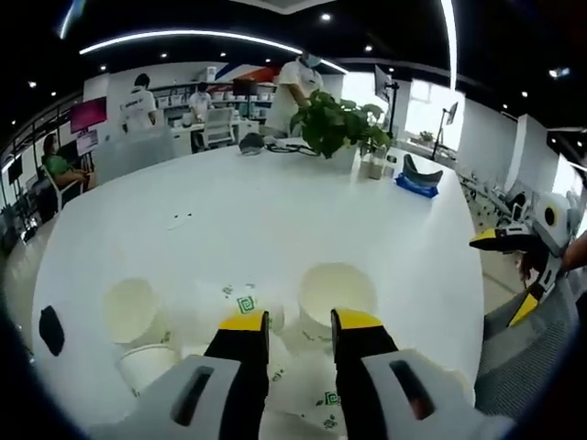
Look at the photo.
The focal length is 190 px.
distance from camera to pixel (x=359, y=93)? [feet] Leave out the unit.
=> 15.1
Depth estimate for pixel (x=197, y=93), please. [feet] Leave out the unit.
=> 9.4
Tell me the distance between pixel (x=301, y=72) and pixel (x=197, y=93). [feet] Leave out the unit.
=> 9.5
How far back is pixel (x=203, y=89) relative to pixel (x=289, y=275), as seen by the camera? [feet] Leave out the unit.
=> 8.7
